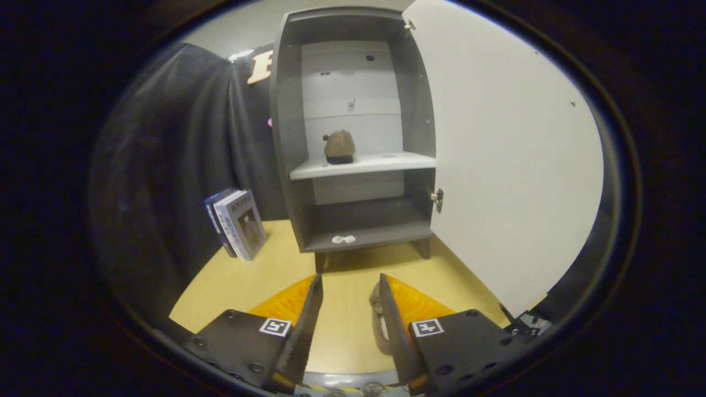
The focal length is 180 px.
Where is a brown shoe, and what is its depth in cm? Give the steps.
Location: (338, 148)
Endpoints: (324, 153), (354, 143)
Apparent span = √((354 − 324)² + (153 − 143)²) = 32 px
Real span ≈ 7.1 cm
Depth = focal length × real span ÷ apparent span = 180 × 7.1 ÷ 32 = 39.9 cm
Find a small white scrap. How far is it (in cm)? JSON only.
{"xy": [340, 239], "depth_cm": 43.1}
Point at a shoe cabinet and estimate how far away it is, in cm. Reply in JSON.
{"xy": [287, 127], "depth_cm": 35.4}
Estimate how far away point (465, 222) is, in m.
0.31
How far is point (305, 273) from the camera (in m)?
0.46
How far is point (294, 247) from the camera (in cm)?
58.8
